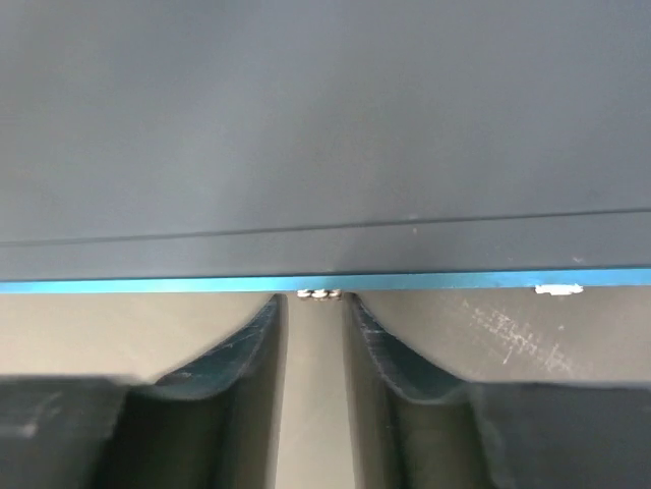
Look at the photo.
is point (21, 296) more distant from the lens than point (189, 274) yep
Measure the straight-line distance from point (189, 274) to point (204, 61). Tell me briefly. Looks like 7.8 cm.
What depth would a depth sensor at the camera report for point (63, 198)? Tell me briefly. Roughly 15.9 cm from the viewpoint.
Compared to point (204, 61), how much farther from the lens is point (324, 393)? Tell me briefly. Estimated 3.3 cm.
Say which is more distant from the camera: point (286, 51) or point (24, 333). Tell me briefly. Point (24, 333), by depth.
